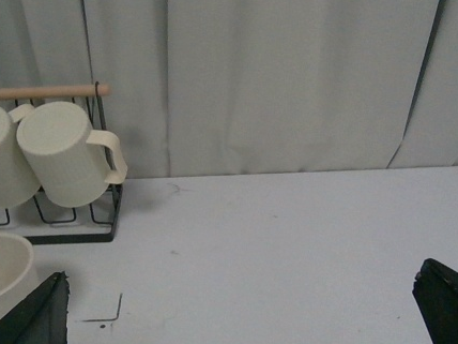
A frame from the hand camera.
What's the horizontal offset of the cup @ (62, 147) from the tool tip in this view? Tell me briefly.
Around 13.5 cm to the left.

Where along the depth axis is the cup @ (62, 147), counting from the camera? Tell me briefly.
Roughly 42.1 cm from the viewpoint.

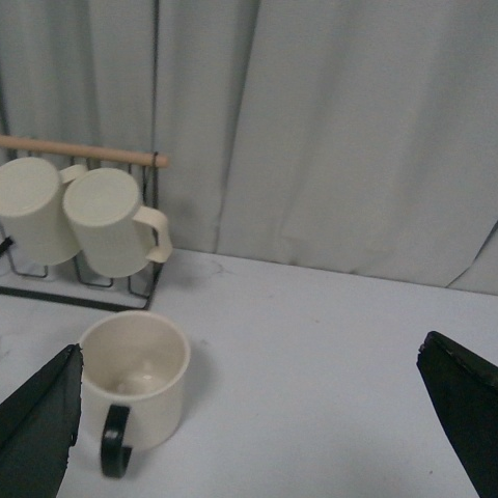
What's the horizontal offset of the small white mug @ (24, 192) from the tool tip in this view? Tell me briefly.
Around 17.9 cm to the left.

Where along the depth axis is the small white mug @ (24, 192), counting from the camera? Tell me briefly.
Roughly 39.8 cm from the viewpoint.

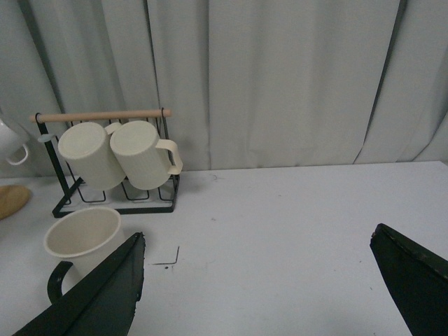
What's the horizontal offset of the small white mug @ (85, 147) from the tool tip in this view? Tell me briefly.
Around 22.1 cm to the left.

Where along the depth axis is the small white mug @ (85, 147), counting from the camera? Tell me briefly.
Roughly 42.2 cm from the viewpoint.

